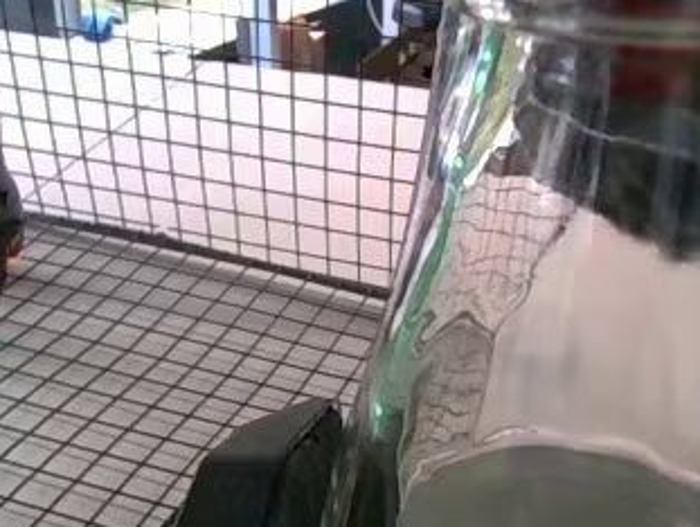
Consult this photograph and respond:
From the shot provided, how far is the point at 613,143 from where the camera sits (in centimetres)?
7.0

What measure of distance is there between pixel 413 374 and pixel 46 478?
8.26 inches

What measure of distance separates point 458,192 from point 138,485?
20.4 centimetres

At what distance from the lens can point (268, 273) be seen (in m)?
0.37

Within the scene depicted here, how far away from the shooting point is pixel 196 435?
0.913 feet

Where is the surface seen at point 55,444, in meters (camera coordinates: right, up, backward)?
(-0.087, -0.054, -0.275)

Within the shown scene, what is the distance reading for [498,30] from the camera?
2.83 inches

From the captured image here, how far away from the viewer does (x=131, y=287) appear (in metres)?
0.36

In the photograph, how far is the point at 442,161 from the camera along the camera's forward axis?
8.0 cm

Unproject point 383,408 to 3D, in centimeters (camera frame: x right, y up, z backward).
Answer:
(0.3, -1.3, -8.0)

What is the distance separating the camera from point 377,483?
0.08 metres

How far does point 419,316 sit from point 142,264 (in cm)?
30.5

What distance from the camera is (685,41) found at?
0.07 metres

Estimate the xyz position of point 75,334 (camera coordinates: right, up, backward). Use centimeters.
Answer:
(-9.6, -2.6, -33.0)

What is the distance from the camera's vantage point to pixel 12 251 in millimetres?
355
